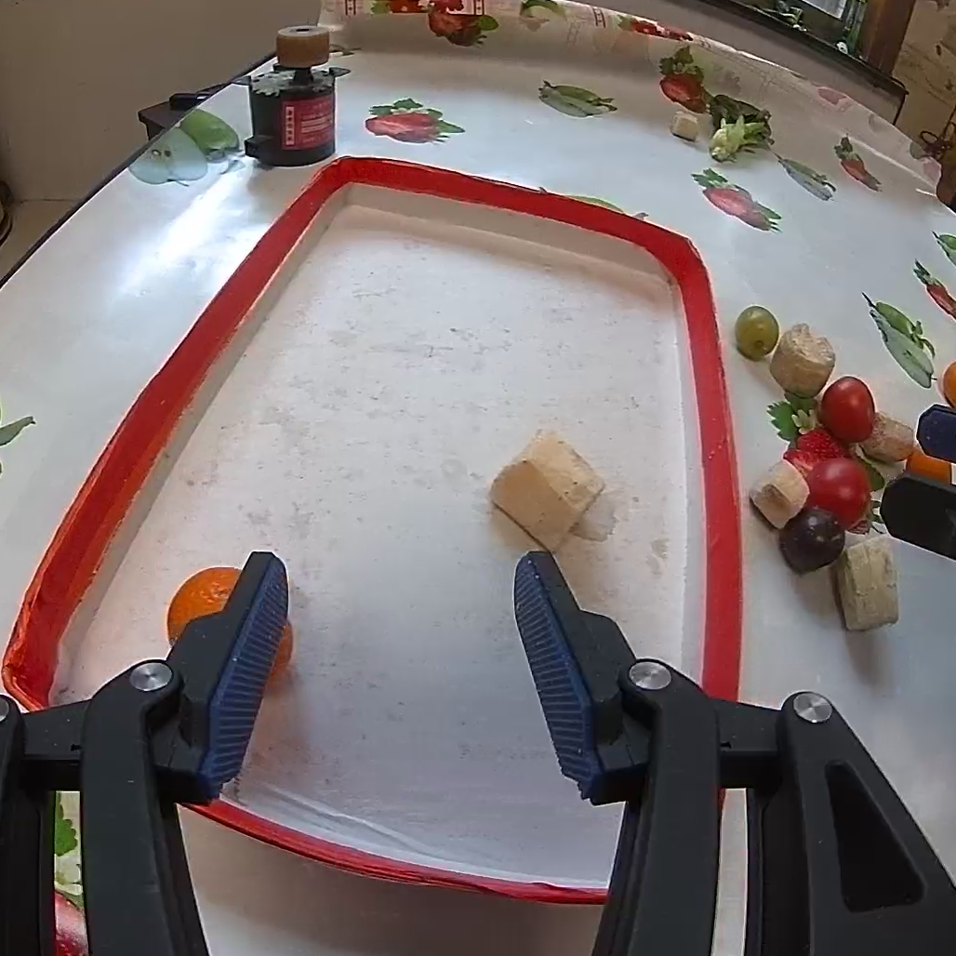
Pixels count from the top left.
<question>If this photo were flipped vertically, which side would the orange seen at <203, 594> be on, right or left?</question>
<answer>left</answer>
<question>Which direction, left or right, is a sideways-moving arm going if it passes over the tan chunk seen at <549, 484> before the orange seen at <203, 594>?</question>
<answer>left</answer>
